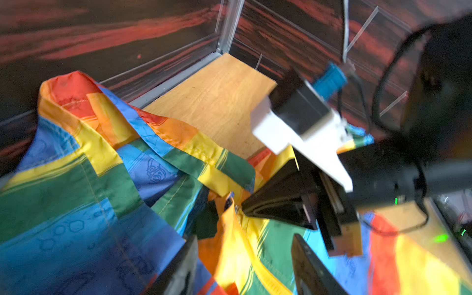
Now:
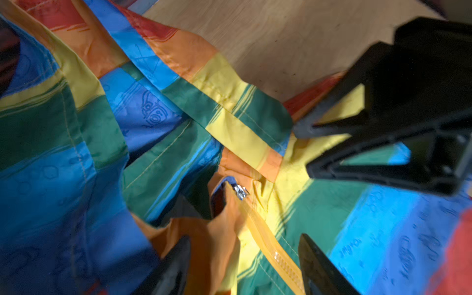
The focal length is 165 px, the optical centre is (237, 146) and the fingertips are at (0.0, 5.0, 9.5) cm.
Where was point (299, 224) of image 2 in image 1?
[272, 243]
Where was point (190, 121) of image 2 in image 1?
[187, 176]
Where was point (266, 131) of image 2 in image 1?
[239, 177]
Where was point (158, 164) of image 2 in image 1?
[170, 205]
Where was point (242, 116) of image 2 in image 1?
[222, 169]
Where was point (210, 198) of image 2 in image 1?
[219, 215]
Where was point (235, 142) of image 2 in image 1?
[219, 186]
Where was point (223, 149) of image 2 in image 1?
[211, 192]
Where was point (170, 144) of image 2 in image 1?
[175, 192]
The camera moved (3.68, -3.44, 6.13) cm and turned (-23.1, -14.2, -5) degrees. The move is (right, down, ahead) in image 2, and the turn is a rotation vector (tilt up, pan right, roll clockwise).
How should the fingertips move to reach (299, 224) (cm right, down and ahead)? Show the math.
Same point in image 1: (272, 243)
Lens distortion: small
Without the rotation = (272, 243) rotated by (23.1, 14.2, 5) degrees = (304, 175)
Disparity in y = 175 - 224 = -49 px
Pixels from centre = 175 - 146 = 29 px
Depth = (focal length * move down - pixels from centre * move ahead) / disparity = (165 * (-3.44) - 29 * 6.13) / (-49) = (-567.6 - 177.77) / (-49) = -745.37 / (-49) = 15.2 cm
Right of the camera ≈ 5.7 cm
Down from the camera ≈ 6.6 cm
From the fingertips = (right, down, depth) - fingertips = (5.7, 6.6, 15.2) - (0.0, 5.0, 9.5) = (5.7, 1.6, 5.7) cm
Between the fingers? no
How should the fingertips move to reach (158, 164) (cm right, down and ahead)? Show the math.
Same point in image 1: (170, 205)
Lens distortion: small
Without the rotation = (170, 205) rotated by (23.1, 14.2, 5) degrees = (215, 131)
Disparity in x = 215 - 158 = 57 px
Pixels from centre = 215 - 237 = -22 px
Depth = (focal length * move right - pixels from centre * move ahead) / disparity = (165 * 3.68 - (-22) * 6.13) / 57 = (607.2 - (-134.86)) / 57 = 742.06 / 57 = 13.0 cm
Right of the camera = (x - centre x) * depth / focal length = (158 - 237) * 13.0 / 165 = -6.2 cm
Down from the camera = (y - centre y) * depth / focal length = (164 - 146) * 13.0 / 165 = 1.4 cm
From the fingertips = (right, down, depth) - fingertips = (-6.2, 1.4, 13.0) - (0.0, 5.0, 9.5) = (-6.2, -3.6, 3.5) cm
Between the fingers? no
